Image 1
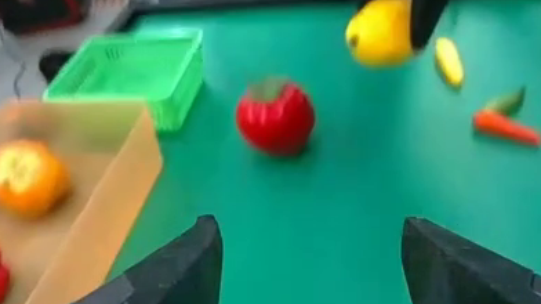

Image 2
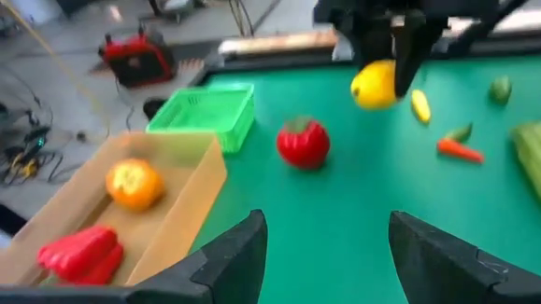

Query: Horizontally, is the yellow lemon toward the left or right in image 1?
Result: right
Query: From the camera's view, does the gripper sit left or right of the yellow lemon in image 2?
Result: left
